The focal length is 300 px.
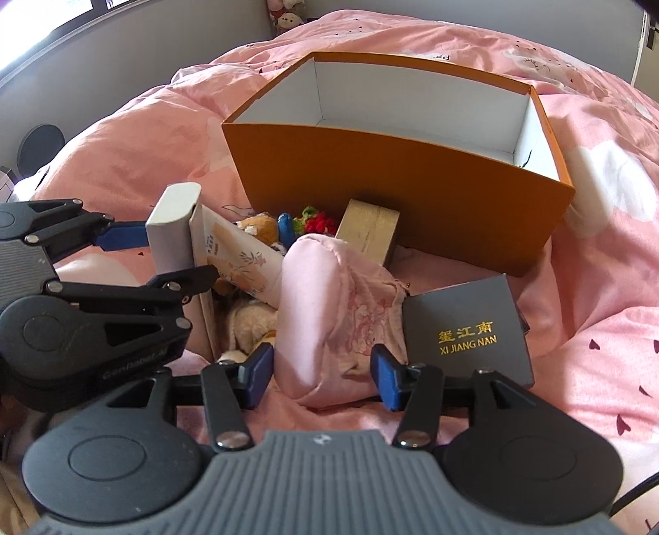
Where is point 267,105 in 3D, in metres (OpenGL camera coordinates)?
(-0.061, 0.189, -0.298)

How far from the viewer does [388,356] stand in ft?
0.373

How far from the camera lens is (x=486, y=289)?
0.570ft

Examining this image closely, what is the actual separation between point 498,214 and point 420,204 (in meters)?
0.064

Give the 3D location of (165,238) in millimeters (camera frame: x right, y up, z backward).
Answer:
(-91, 23, -161)

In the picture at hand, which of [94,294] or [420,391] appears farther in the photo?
[94,294]

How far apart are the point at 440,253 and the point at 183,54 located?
1.785 meters

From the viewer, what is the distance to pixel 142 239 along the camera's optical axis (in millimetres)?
176

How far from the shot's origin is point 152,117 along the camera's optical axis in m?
0.317

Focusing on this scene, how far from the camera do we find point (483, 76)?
0.277 meters

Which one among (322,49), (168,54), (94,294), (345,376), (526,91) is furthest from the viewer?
(168,54)

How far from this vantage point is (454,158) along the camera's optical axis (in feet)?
0.617

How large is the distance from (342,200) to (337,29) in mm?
933

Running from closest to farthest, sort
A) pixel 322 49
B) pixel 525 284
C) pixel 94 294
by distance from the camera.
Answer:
pixel 94 294
pixel 525 284
pixel 322 49

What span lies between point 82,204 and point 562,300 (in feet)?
1.254

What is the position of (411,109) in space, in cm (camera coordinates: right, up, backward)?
(11.9, 22.7, -36.2)

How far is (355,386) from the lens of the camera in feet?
0.442

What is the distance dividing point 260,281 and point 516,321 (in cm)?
16.9

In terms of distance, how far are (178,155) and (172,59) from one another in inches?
57.95

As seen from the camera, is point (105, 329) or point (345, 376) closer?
point (105, 329)

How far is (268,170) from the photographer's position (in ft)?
0.885

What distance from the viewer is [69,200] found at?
0.456ft

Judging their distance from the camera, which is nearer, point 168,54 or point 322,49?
point 322,49
